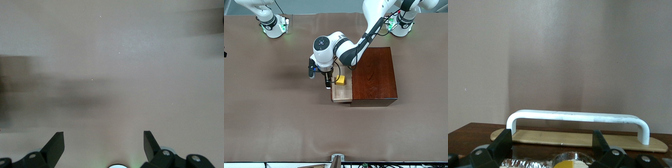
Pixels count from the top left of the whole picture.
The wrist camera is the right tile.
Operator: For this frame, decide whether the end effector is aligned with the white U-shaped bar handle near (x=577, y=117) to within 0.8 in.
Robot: No
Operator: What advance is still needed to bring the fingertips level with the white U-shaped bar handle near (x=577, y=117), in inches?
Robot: 0.7
